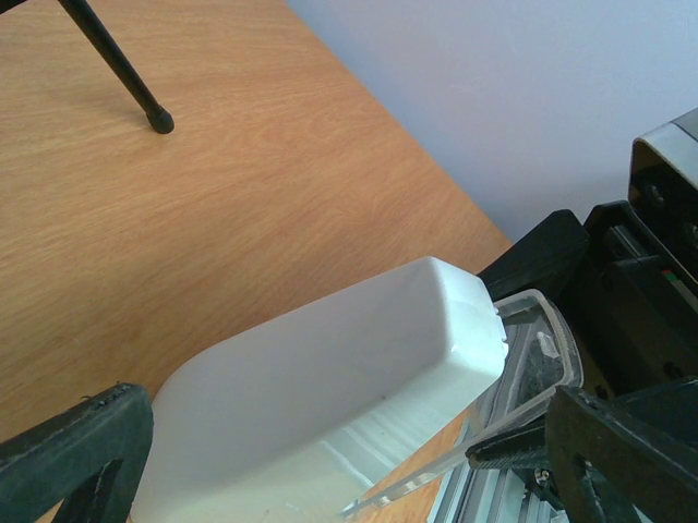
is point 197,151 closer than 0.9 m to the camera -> yes
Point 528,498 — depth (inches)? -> 14.9 in
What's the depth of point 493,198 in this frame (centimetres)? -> 68.1 cm
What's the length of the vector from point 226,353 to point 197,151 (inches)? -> 10.2 in
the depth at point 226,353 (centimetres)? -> 18.6 cm
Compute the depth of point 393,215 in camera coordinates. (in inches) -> 20.2 in
